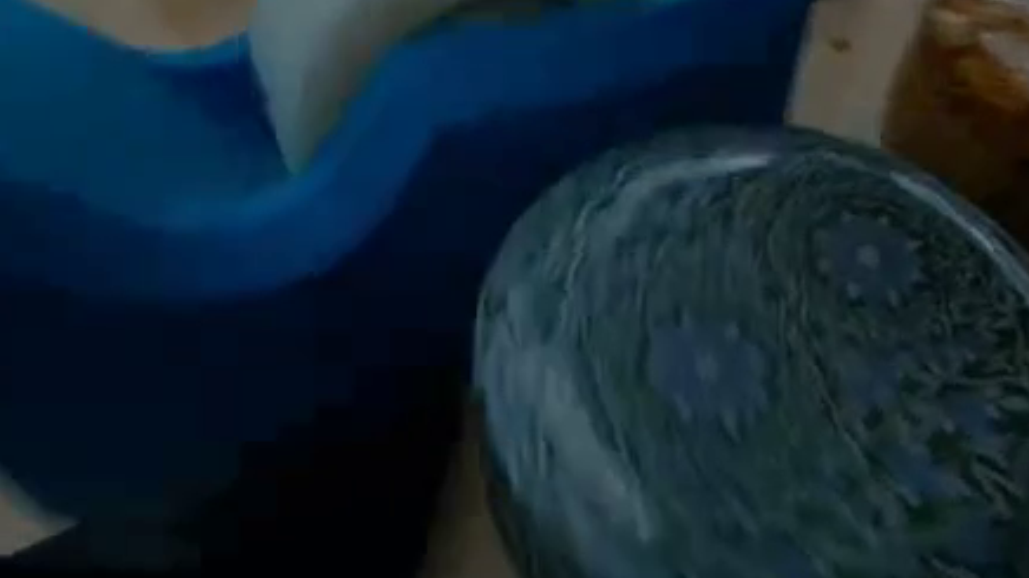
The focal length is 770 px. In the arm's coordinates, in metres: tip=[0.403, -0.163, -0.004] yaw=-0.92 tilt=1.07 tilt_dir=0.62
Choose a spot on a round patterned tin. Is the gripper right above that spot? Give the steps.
Round patterned tin: pixel (782, 392)
Where the gripper would land: (696, 395)
Gap right in the image ≈ 0.001 m
Gap up in the image ≈ -0.023 m
Image right, in the arm's axes = (cos(yaw), sin(yaw)) = (cos(-0.92), sin(-0.92)) = (0.606, -0.796)
Image up, in the arm's axes = (-sin(yaw), cos(yaw)) = (0.796, 0.606)
Move = gap right * image right + gap up * image up = 0.001 * (0.606, -0.796) + (-0.023) * (0.796, 0.606) = (-0.018, -0.015) m
Goal = tip + move = (0.403, -0.163) + (-0.018, -0.015) = (0.385, -0.178) m
Length of the move = sqrt((-0.018)^2 + (-0.015)^2) = 0.023 m
Lined up (within 0.02 m)? 0.023 >= 0.02, so no
